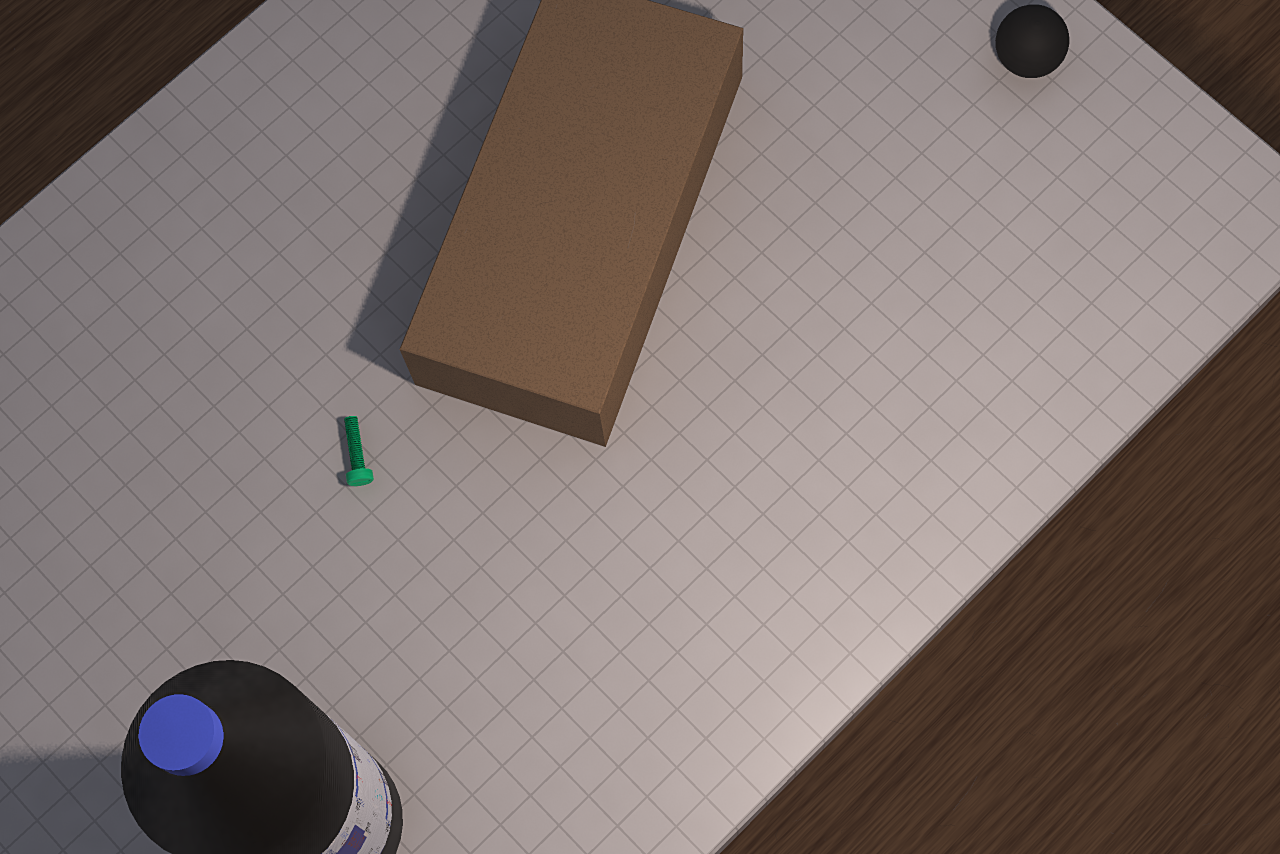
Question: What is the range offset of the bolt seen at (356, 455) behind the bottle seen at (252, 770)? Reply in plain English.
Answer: The bolt seen at (356, 455) sits deeper in the scene than the bottle seen at (252, 770), by 12.3 in.

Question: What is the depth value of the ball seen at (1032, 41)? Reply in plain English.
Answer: Seen from the camera, the ball seen at (1032, 41) lies at a depth of 46.7 in.

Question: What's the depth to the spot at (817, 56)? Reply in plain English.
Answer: From where the picture was taken, the spot at (817, 56) is about 48.5 in away.

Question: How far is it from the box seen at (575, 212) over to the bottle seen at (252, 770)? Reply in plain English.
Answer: The bottle seen at (252, 770) lies at a distance from the box seen at (575, 212) of about 16.2 in.

